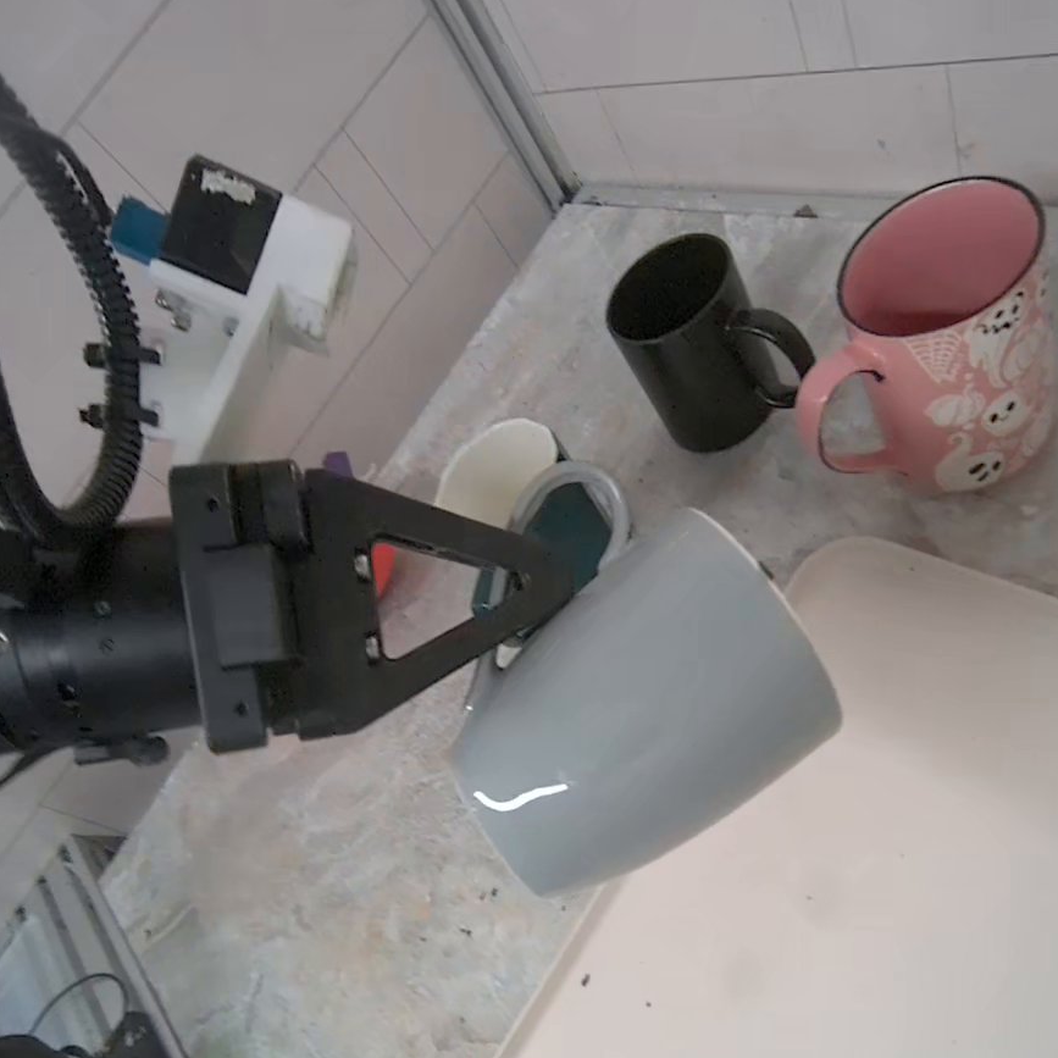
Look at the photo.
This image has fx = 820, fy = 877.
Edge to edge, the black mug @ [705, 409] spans 7.8 cm.
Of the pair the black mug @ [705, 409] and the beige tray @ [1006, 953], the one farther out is the black mug.
